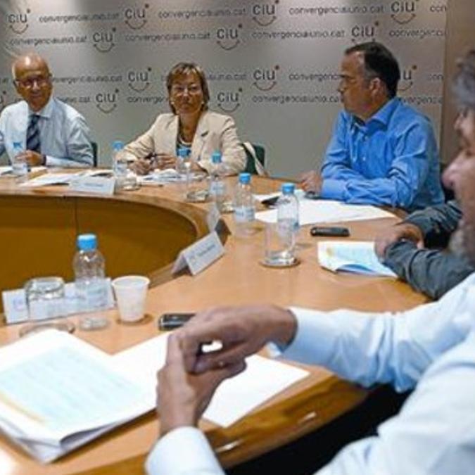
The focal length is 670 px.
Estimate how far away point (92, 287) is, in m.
1.54
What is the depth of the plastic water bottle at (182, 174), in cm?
335.4
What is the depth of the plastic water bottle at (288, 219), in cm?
209.6
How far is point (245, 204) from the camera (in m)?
2.36
